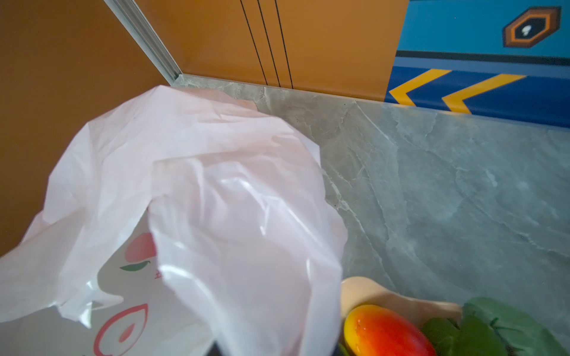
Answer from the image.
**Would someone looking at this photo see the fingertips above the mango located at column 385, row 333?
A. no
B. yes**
B

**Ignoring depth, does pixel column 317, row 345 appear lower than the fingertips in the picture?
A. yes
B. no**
A

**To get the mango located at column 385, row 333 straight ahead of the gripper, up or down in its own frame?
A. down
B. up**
A

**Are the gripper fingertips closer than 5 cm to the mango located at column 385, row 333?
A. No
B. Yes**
A

